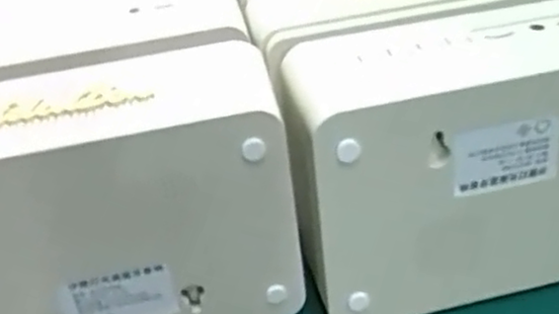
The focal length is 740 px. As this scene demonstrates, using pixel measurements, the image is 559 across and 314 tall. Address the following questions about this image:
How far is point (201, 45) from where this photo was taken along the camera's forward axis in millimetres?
283

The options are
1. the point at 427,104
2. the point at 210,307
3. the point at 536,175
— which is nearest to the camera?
the point at 427,104

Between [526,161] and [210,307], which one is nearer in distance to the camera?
[526,161]

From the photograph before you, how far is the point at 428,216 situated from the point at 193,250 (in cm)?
8.7

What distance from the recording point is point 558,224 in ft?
0.92

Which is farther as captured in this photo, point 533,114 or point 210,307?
point 210,307

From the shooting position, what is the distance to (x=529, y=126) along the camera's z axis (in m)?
0.25

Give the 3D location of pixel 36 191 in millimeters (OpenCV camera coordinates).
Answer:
(-79, 11, 247)

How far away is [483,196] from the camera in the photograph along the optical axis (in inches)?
10.46

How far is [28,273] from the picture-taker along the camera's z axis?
0.875 feet

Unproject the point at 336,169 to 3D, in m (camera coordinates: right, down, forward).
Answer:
(0.019, 0.004, 0.246)

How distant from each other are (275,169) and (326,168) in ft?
0.07

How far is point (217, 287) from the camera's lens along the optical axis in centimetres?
28.8

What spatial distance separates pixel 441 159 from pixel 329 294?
0.07m

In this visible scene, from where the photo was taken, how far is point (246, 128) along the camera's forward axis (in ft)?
0.81

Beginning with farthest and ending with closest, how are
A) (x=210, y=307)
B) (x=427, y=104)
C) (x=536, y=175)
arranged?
(x=210, y=307) → (x=536, y=175) → (x=427, y=104)

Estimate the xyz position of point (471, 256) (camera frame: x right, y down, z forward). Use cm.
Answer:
(7.4, 3.8, 28.1)

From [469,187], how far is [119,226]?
12.5 centimetres

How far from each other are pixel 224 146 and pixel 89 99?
0.05 metres

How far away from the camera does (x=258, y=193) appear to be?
0.868 feet

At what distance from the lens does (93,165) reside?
24.5 centimetres

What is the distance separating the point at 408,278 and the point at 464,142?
0.202 feet
